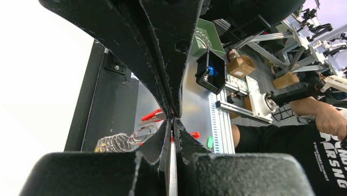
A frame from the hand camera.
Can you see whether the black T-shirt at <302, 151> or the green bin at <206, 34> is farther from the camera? The green bin.
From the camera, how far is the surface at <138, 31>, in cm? Approximately 7.9cm.
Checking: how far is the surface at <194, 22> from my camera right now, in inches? Approximately 3.0in.
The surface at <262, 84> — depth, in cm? Approximately 323.8cm.
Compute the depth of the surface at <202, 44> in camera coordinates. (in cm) Approximately 90.7cm.
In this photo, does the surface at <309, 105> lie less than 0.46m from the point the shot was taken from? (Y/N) N.
